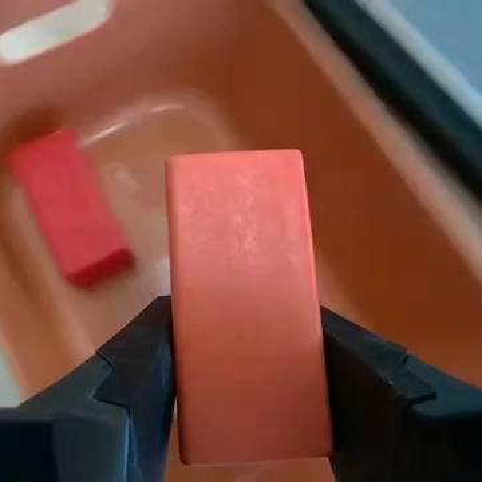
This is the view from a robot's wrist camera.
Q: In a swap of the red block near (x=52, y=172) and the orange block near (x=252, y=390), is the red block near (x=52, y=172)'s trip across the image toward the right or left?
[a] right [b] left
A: [a] right
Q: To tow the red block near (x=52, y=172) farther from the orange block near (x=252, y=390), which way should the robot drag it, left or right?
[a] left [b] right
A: [a] left
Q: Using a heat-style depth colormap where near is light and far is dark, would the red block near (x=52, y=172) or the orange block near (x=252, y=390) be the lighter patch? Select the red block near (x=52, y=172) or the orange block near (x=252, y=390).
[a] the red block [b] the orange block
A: [b] the orange block
